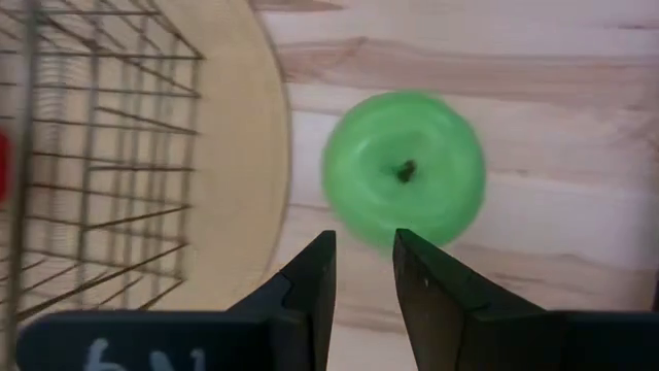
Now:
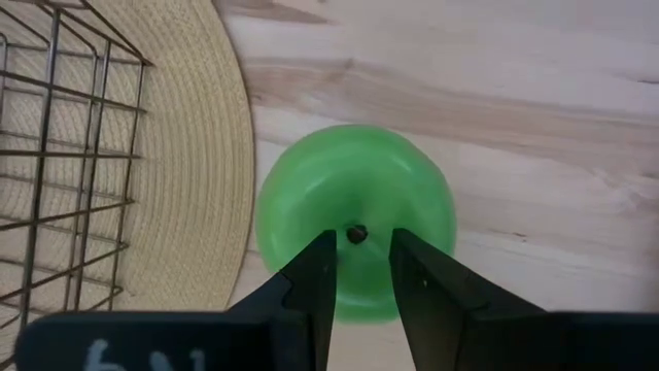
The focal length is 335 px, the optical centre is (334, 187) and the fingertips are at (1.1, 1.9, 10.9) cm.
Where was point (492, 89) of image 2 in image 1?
[490, 48]
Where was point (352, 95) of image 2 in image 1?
[368, 66]
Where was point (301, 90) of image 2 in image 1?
[325, 66]
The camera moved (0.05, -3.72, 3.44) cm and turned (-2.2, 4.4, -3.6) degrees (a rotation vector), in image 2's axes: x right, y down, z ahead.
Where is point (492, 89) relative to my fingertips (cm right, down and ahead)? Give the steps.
Same point in image 1: (490, 48)
Lens distortion: small
Without the rotation = (490, 48) rotated by (2.2, -4.4, 3.6) degrees = (470, 47)
Shift in y = 47 - 89 = -42 px
Pixels from centre = 47 - 187 = -140 px
Depth = (focal length × move down - pixels from centre × move ahead) / shift = (335 × (-3.72) - (-140) × 3.44) / (-42) = (-1246.2 - (-481.6)) / (-42) = -764.6 / (-42) = 18.2 cm
Right of the camera = (x - centre x) × depth / focal length = (492 - 334) × 18.2 / 335 = 8.6 cm
Down from the camera = (y - centre y) × depth / focal length = (89 - 187) × 18.2 / 335 = -5.3 cm
Offset = (right, down, depth) - fingertips = (8.6, -5.3, 18.2) - (1.1, 1.9, 10.9) = (7.5, -7.2, 7.3) cm
Between the fingers? no
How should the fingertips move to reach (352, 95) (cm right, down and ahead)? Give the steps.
Same point in image 1: (368, 66)
Lens distortion: small
Without the rotation = (368, 66) rotated by (2.2, -4.4, 3.6) degrees = (350, 54)
Shift in y = 54 - 95 = -41 px
Pixels from centre = 54 - 187 = -133 px
Depth = (focal length × move down - pixels from centre × move ahead) / shift = (335 × (-3.72) - (-133) × 3.44) / (-41) = (-1246.2 - (-457.52)) / (-41) = -788.68 / (-41) = 19.2 cm
Right of the camera = (x - centre x) × depth / focal length = (352 - 334) × 19.2 / 335 = 1.0 cm
Down from the camera = (y - centre y) × depth / focal length = (95 - 187) × 19.2 / 335 = -5.3 cm
Offset = (right, down, depth) - fingertips = (1.0, -5.3, 19.2) - (1.1, 1.9, 10.9) = (-0.1, -7.2, 8.3) cm
Between the fingers? no
